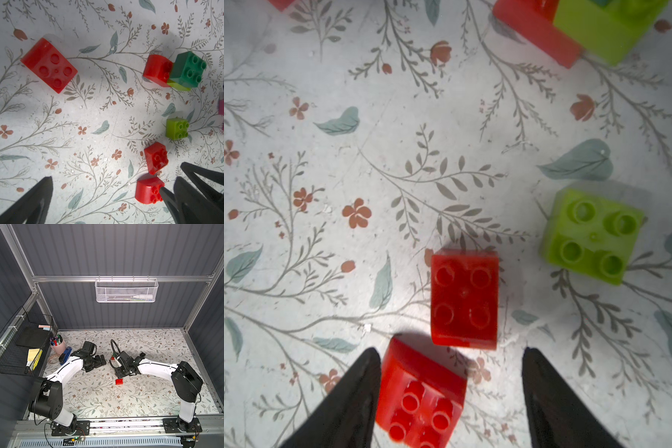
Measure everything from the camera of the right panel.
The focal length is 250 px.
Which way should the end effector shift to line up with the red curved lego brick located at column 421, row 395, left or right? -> left
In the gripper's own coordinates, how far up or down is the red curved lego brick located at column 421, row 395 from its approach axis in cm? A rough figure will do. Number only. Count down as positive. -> +4
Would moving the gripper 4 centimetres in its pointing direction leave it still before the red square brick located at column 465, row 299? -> no
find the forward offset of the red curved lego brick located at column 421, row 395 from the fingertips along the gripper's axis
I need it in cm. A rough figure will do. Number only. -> 1
